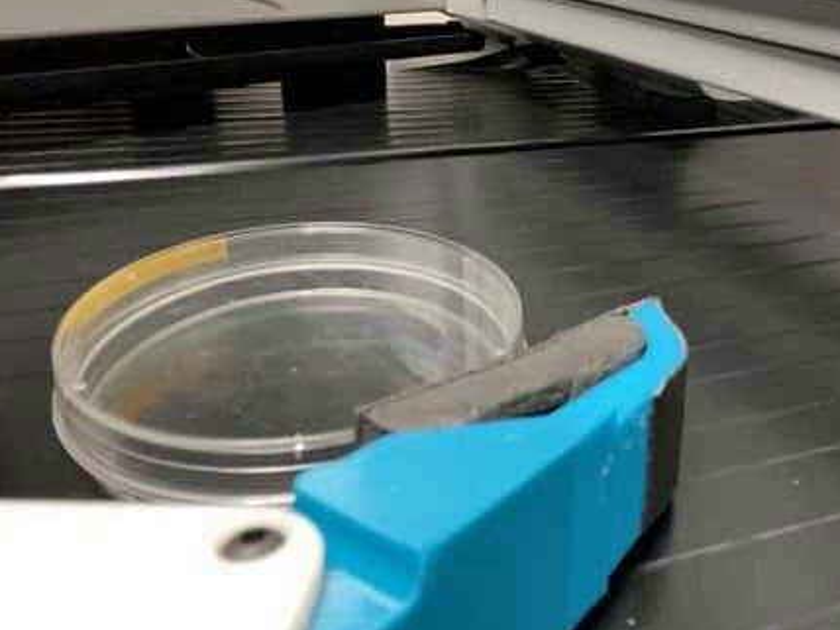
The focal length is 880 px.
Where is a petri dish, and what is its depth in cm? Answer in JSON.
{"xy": [281, 350], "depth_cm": 21.4}
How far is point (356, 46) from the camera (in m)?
0.457
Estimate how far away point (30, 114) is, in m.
0.392
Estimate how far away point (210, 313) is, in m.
0.218
